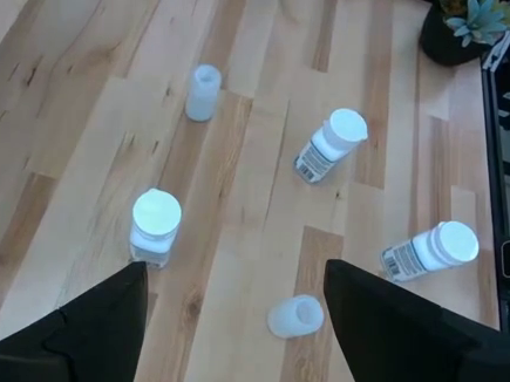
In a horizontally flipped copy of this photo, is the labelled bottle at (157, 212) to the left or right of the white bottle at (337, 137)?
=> Right.
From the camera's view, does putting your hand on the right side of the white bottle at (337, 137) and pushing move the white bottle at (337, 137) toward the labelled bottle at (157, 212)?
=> Yes.
